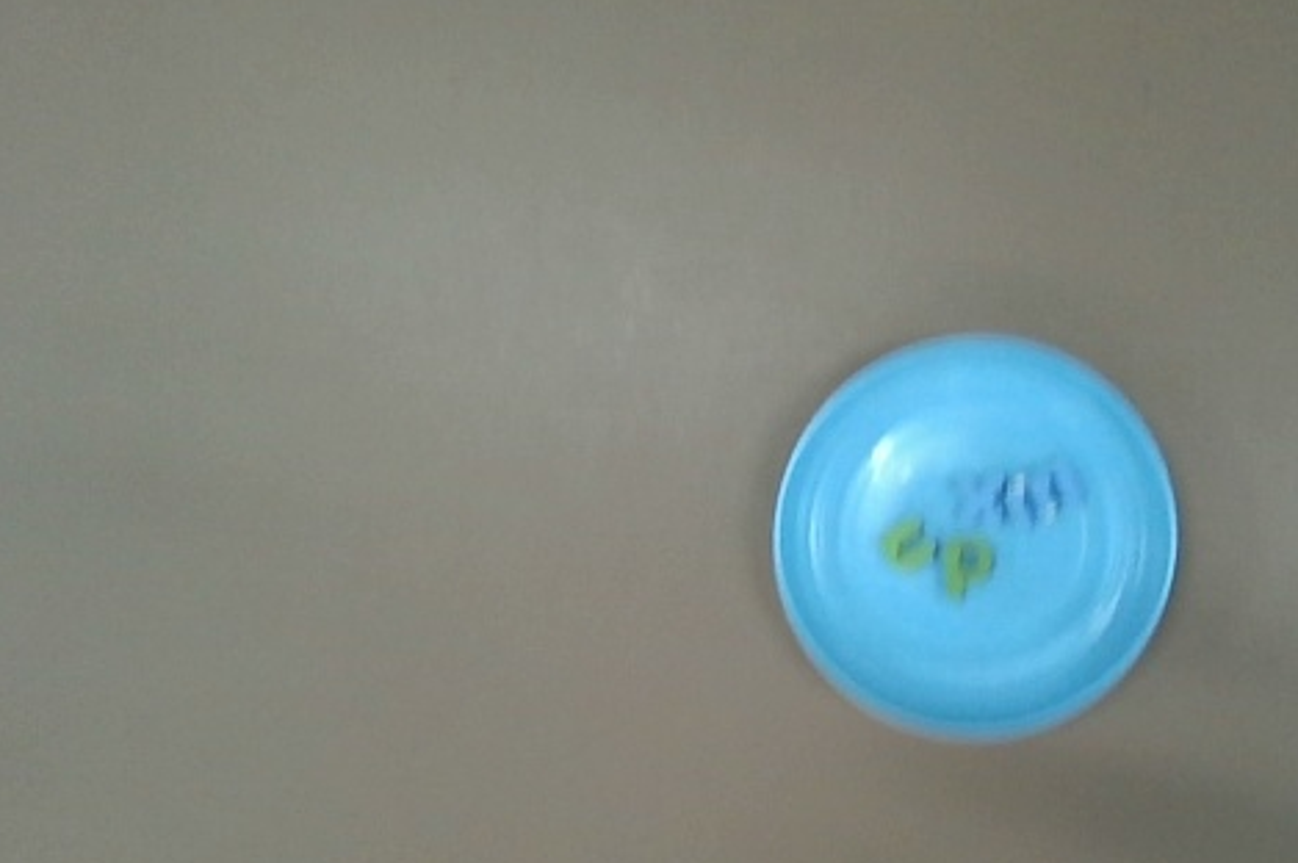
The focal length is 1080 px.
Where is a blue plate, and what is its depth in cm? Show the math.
Position in the image: (975, 507)
Edge pixels: (976, 336), (976, 739)
Apparent size = 739 - 336 = 403 px
Actual size ≈ 20.4 cm
Depth = focal length × actual size / apparent size = 1080 × 20.4 / 403 = 54.7 cm
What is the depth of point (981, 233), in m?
0.548
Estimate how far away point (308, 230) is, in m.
0.592
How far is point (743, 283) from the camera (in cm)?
56.5
